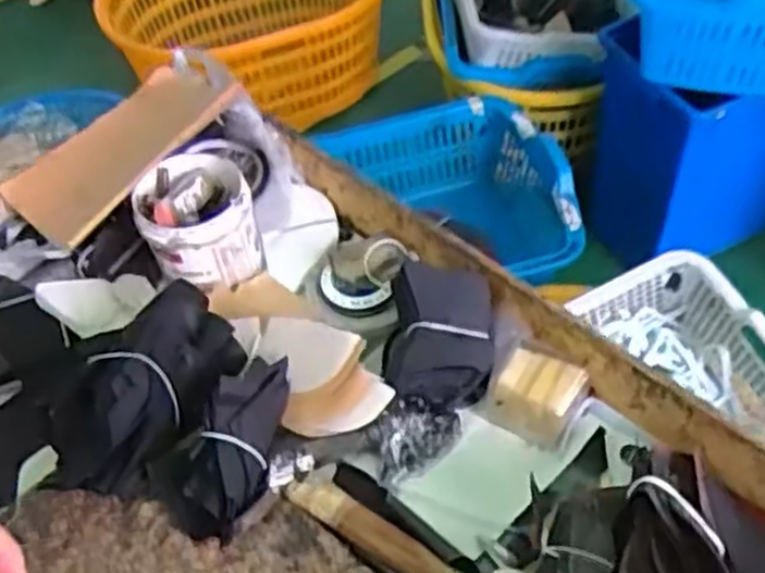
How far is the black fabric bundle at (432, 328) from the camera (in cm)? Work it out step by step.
Opposite edges: (438, 267), (438, 414)
Physical size: about 11.7 cm
Apparent size = 414 - 267 = 147 px
Focal length: about 870 px
Depth = focal length * physical size / apparent size = 870 * 11.7 / 147 = 69.2 cm
